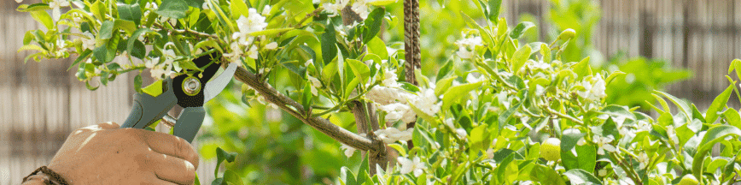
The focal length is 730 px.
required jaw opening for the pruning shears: 6.3 centimetres
